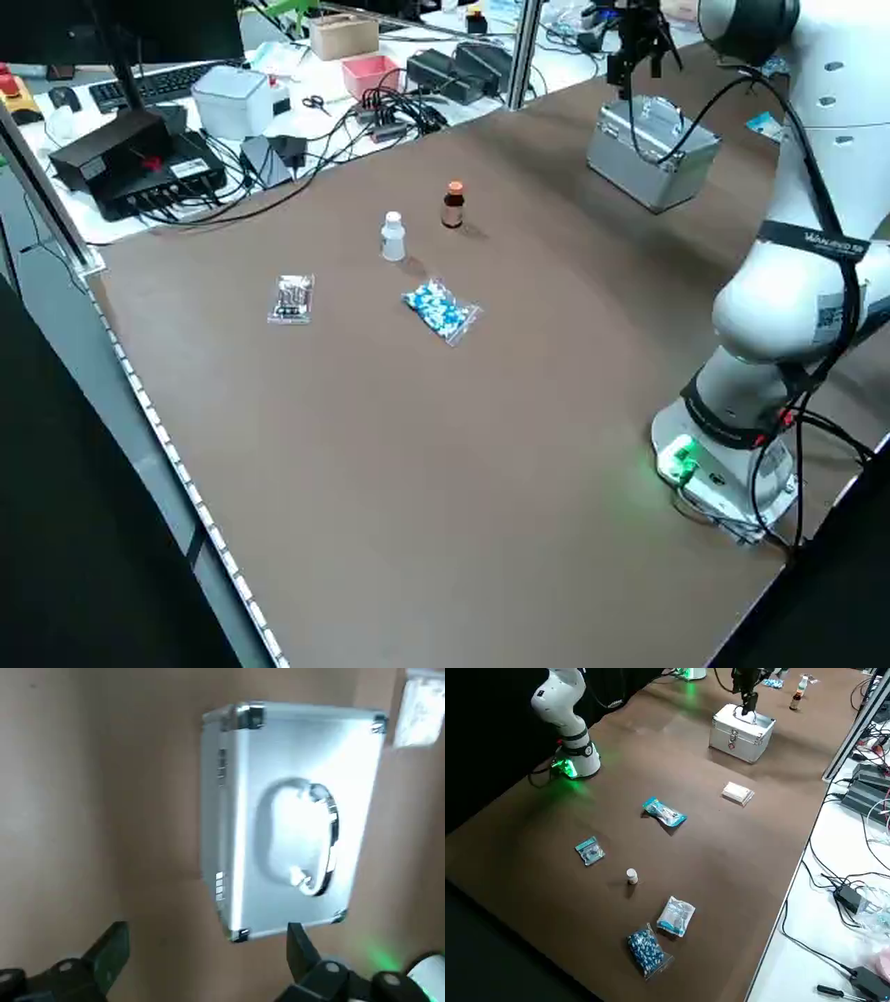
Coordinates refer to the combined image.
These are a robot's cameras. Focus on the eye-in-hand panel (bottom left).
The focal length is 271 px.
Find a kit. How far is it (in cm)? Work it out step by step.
Pixel: (292, 814)
Opposite edges: (278, 933), (296, 704)
Size in pixels = √((296 − 278)² + (933 − 704)²) = 230 px
Actual size ≈ 23.9 cm
Depth = focal length × actual size / size in pixels = 271 × 23.9 / 230 = 28.2 cm
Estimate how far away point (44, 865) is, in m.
0.36
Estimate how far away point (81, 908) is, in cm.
39.8
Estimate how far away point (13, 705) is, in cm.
29.6
